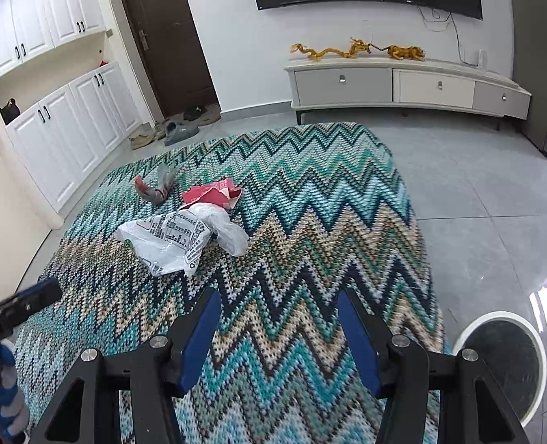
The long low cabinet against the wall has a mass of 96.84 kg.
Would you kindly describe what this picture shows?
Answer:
A robot's dark gripper fingers reach over a zigzag-patterned surface with a few crumpled items on it, in a room with pale cabinets and a grey tiled floor.
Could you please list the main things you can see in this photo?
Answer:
Patterned covering, crumpled items, cabinets, door, shoes, robot grippers
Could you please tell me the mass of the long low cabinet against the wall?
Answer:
96.84 kg
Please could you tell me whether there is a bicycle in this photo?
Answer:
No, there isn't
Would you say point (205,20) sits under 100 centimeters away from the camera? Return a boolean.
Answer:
false
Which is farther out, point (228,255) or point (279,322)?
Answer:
point (228,255)
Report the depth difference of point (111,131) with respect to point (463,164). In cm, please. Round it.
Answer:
93
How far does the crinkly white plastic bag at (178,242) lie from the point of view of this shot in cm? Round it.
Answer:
25
